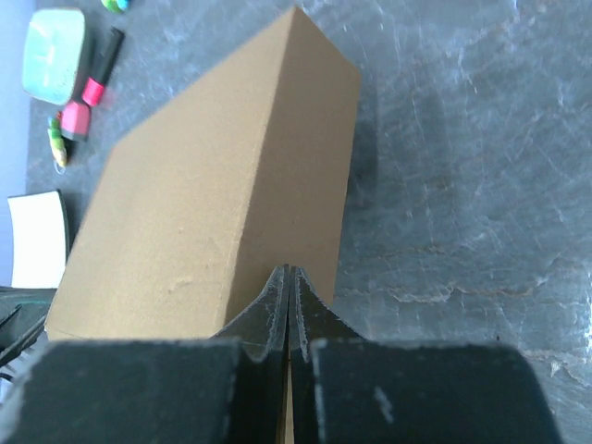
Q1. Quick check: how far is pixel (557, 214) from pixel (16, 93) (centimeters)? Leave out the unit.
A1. 88.2

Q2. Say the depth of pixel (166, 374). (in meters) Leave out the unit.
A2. 0.032

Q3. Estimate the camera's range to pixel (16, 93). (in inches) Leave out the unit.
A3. 27.4

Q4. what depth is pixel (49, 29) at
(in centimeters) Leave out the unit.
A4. 57.2

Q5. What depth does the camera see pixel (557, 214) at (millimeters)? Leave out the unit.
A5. 192

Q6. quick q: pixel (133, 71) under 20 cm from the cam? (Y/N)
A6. N.

